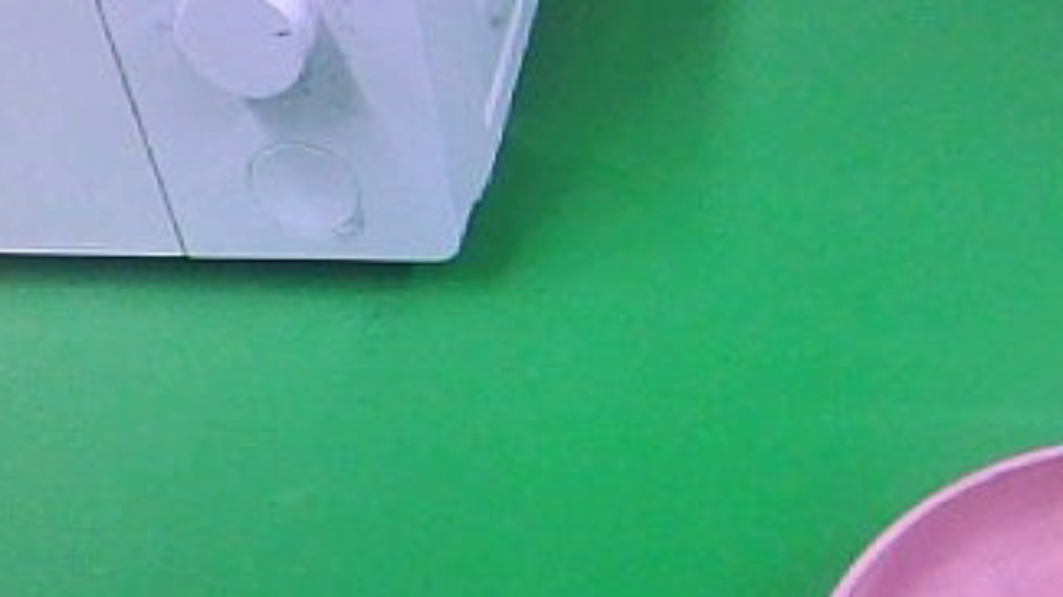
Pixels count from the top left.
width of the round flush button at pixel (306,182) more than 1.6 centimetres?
yep

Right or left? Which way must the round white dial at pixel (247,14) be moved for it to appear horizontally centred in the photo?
right

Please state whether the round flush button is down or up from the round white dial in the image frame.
down

